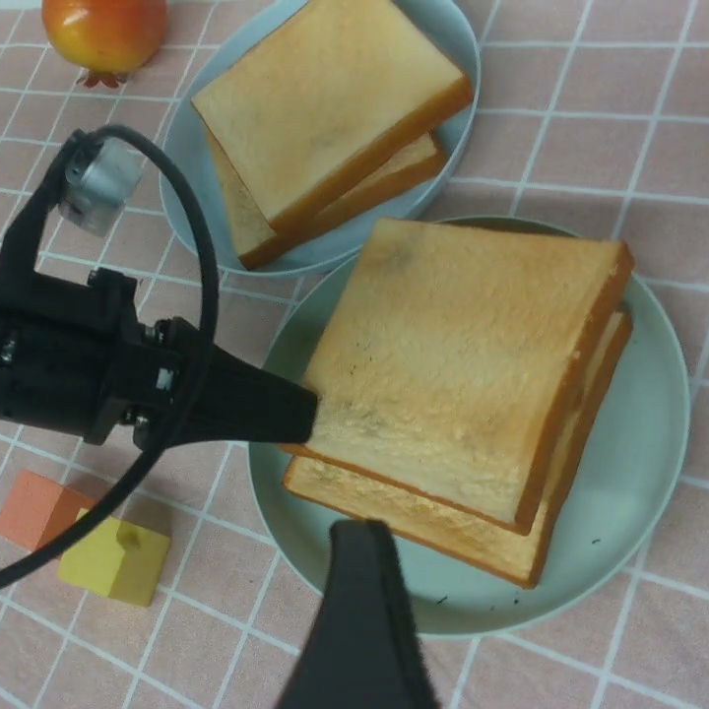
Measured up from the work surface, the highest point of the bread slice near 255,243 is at 3 cm.
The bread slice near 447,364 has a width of 11 cm.
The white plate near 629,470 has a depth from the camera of 35 cm.
